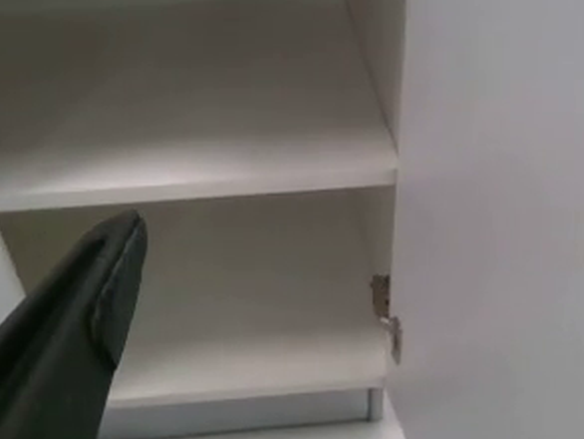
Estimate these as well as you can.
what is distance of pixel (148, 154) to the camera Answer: 0.626 meters
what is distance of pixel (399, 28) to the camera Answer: 0.537 meters
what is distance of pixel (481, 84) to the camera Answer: 0.398 meters
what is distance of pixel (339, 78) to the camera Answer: 0.729 meters
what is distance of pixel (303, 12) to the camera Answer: 0.874 meters
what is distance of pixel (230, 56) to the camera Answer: 0.790 meters
